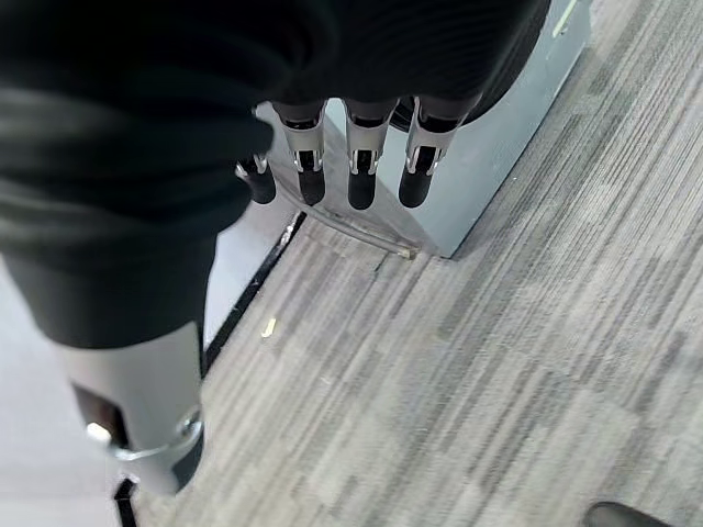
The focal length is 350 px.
Q: Distance from camera to pixel 366,314 minus distance to pixel 678,148: what is it?
A: 288 millimetres
Q: how far pixel 257,309 from pixel 471,161
A: 771 millimetres
Q: Distance, pixel 678,148 to pixel 634,352?
A: 348 millimetres
Q: Tell me how far into the scene pixel 82,300 sits, measured from the camera.
A: 59 millimetres
Q: Find the distance between pixel 634,352 and the camera.
A: 502 millimetres
